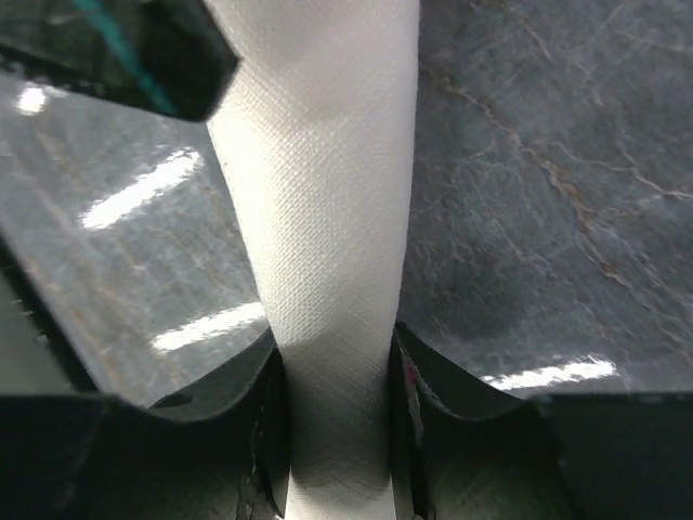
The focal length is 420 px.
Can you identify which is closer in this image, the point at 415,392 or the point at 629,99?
the point at 415,392

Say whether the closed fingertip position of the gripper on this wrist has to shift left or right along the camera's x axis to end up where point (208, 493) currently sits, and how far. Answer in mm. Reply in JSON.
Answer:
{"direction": "left", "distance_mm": 17}

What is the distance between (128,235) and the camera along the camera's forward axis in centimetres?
18.6

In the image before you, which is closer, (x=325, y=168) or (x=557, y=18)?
(x=325, y=168)

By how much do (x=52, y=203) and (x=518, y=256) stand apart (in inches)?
8.02

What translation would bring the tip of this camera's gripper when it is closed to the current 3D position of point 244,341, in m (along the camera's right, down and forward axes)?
(-0.041, 0.014, 0.033)

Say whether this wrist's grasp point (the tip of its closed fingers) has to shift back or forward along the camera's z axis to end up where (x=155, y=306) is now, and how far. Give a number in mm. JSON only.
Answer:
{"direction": "forward", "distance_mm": 46}

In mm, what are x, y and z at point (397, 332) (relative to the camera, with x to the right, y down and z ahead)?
(15, 20, 119)

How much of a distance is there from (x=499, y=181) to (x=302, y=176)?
6.7 cm

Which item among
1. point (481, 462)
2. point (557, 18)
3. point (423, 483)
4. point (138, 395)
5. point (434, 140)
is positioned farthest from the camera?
point (138, 395)

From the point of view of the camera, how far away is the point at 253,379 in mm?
86

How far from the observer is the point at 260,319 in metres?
0.174

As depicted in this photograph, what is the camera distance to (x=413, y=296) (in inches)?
5.74

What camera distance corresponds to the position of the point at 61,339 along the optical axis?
234 mm

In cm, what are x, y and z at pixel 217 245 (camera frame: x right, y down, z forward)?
(-5.1, -0.6, 17.0)

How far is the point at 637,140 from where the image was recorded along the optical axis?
0.108 meters

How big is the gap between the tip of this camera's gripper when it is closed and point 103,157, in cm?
12.1

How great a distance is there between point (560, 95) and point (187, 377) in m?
0.191

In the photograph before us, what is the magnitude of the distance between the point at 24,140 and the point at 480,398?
0.219 m

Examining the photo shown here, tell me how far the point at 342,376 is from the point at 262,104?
61mm

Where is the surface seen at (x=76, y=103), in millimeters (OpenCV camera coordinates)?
(-110, -64, 171)

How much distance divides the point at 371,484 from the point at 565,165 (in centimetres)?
9.9

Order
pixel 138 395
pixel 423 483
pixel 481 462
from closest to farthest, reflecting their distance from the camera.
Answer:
1. pixel 481 462
2. pixel 423 483
3. pixel 138 395

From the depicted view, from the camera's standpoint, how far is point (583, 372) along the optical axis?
0.438ft

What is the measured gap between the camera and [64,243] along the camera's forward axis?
20.4cm

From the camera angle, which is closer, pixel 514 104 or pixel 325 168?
pixel 325 168

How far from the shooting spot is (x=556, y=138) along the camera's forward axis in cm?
11.4
